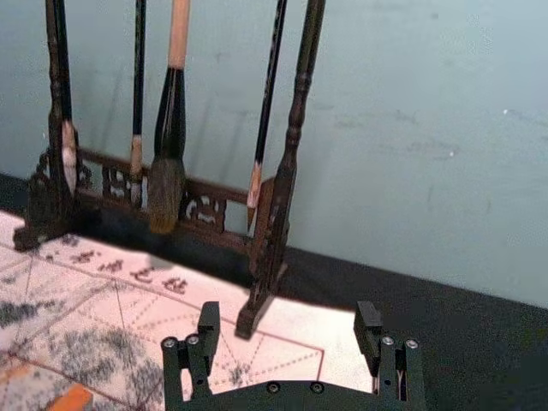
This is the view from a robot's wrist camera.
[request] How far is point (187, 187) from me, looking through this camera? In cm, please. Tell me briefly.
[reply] Approximately 31.1 centimeters.
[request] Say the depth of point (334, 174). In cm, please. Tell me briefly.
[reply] Maybe 40.2 centimeters.
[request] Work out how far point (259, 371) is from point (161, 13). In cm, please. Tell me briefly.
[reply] Around 40.6 centimeters.
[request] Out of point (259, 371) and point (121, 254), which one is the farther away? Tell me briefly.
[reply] Probably point (121, 254).
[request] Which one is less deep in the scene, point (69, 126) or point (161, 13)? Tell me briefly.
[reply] Should be point (69, 126).
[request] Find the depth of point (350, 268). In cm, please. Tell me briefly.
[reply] Depth: 40.7 centimeters.
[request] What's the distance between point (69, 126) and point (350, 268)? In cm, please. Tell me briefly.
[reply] Roughly 34.0 centimeters in a straight line.
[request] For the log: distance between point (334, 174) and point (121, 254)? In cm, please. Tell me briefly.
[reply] Around 25.6 centimeters.
